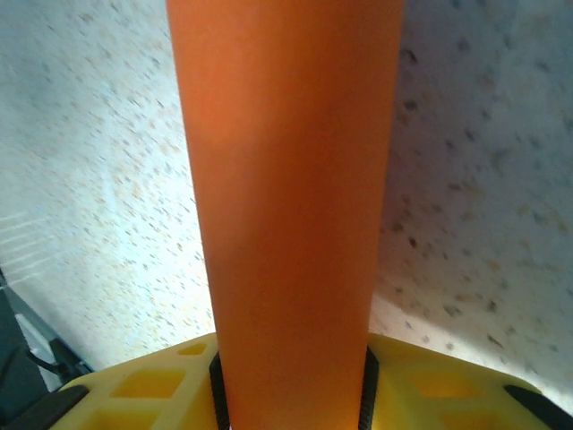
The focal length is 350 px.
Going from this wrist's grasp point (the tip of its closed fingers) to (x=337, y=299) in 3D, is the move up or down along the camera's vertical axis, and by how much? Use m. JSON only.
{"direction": "up", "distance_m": 0.020}

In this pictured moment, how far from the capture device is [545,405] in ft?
0.184

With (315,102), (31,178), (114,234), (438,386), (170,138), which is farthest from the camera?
(31,178)

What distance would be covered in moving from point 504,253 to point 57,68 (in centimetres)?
22.3

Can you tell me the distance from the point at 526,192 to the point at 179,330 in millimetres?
189

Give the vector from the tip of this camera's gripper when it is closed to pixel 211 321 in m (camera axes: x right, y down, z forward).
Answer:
(-0.040, 0.018, 0.085)

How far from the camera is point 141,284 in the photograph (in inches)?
8.55

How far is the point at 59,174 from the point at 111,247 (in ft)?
0.220

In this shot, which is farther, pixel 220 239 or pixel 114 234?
pixel 114 234

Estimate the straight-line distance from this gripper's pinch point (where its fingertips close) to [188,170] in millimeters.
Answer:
87

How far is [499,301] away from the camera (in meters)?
0.085

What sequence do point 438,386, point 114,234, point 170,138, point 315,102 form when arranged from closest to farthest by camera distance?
point 315,102 → point 438,386 → point 170,138 → point 114,234

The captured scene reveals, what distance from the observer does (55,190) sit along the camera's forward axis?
0.844 feet

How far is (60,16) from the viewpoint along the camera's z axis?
6.57 inches

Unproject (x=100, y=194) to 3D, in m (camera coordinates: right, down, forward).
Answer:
(-0.112, -0.014, 0.209)

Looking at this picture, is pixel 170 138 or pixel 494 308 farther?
pixel 170 138

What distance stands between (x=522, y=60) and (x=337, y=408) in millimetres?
79

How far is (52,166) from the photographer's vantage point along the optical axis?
243 millimetres

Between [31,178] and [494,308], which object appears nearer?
[494,308]

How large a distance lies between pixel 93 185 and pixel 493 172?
21.2cm

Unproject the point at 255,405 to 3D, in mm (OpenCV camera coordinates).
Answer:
(-7, 39, 73)

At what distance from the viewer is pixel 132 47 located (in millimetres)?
140

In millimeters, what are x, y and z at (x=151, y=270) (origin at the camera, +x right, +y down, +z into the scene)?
(-78, 30, 201)

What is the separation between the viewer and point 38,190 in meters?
0.282

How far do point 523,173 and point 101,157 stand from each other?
0.635 feet

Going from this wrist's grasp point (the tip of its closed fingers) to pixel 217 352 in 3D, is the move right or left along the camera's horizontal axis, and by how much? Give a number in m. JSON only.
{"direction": "left", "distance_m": 0.017}

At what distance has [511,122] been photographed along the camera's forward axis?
0.233 ft
